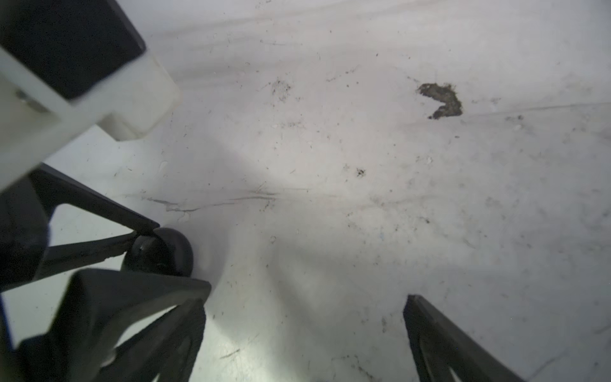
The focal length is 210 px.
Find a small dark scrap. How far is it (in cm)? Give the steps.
Location: (441, 99)
Edges: (433, 83), (447, 116)
Apparent span = sqrt((447 - 433)^2 + (116 - 83)^2) = 36 px
Actual span: about 2.6 cm
Depth = focal length * actual span / apparent span = 210 * 2.6 / 36 = 15.2 cm
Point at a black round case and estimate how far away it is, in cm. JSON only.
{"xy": [158, 251], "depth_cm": 14.4}
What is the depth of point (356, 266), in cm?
12.8
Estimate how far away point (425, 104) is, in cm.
14.9
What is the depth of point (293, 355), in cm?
12.2
